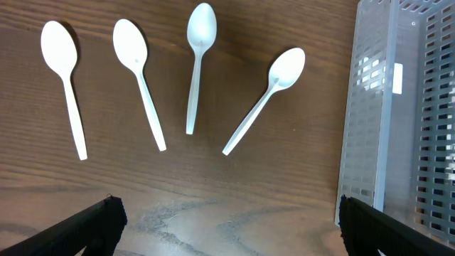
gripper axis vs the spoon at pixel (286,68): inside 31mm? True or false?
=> False
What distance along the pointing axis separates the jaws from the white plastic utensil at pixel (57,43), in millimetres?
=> 225
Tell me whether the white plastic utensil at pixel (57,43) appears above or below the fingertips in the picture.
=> Above
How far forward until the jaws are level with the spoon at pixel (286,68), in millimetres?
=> 238
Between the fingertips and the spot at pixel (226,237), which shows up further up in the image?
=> The fingertips
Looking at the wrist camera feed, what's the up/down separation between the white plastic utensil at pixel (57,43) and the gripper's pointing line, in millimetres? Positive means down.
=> -44
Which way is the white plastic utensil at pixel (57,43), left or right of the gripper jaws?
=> left
